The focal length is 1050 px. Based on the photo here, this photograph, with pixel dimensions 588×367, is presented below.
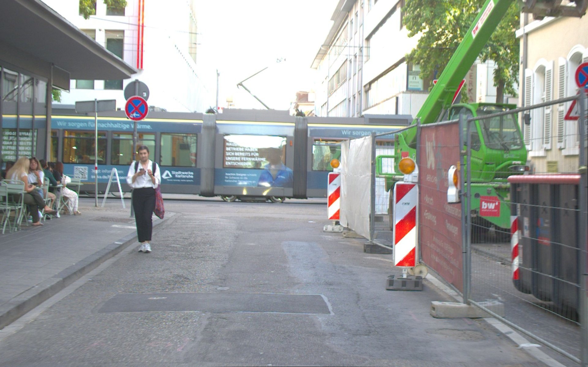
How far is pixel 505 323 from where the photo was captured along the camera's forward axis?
1008 cm

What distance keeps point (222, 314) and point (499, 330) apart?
2.64m

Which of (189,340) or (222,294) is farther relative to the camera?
(222,294)

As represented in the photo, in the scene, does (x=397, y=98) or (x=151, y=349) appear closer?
(x=151, y=349)

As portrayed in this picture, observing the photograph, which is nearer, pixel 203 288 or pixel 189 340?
pixel 189 340

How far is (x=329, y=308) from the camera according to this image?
1066 centimetres

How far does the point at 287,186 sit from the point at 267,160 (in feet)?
4.07

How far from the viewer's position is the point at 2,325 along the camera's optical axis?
30.2ft

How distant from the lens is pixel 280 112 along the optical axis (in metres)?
39.4

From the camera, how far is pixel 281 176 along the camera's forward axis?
39.0 m

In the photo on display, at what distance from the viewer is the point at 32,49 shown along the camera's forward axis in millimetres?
21666

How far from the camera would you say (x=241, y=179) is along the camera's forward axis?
128 feet

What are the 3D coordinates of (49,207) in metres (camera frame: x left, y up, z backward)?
(4.62, -0.53, -20.02)

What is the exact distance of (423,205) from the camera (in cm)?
1272

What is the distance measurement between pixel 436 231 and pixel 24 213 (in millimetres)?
8550

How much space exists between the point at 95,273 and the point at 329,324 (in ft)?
17.1

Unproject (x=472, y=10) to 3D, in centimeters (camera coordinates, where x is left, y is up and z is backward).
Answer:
(-793, 740, -4612)

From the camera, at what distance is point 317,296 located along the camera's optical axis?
38.3 ft

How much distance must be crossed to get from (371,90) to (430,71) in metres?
19.5

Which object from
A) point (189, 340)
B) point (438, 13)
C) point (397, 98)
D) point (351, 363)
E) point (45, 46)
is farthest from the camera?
point (397, 98)

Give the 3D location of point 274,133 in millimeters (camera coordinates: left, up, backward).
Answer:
(655, 1701, -39044)

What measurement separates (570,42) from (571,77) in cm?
91

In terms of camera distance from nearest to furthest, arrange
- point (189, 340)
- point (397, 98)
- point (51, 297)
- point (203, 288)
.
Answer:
point (189, 340) → point (51, 297) → point (203, 288) → point (397, 98)
